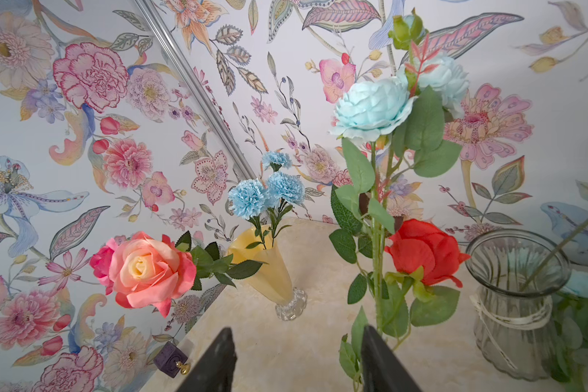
<question>Looking from the camera, on which side of the red rose at pixel (423, 247) would you fail to find the vase at pixel (514, 330), right or left?</question>
<answer>Left</answer>
<question>If objects in the photo were listed from top to bottom, which of the red rose at pixel (423, 247) or the vase at pixel (514, 330) would come earlier?</question>
<answer>The red rose</answer>
<question>Taking x as the pixel column, increasing rightward, which object would argmin over x return: the vase at pixel (514, 330) or the red rose at pixel (423, 247)?</question>
<answer>The red rose</answer>
